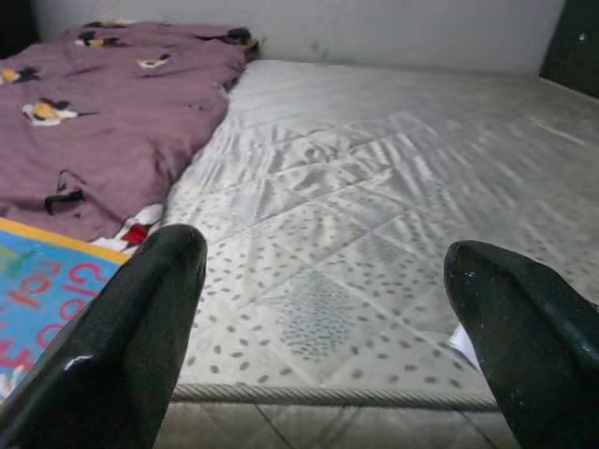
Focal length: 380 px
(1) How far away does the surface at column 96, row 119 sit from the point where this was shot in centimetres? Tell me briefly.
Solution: Around 66.7 centimeters.
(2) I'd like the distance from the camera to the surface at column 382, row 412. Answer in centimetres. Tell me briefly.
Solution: Somewhere near 26.9 centimeters.
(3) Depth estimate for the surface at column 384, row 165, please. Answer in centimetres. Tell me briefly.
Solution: 62.6 centimeters.
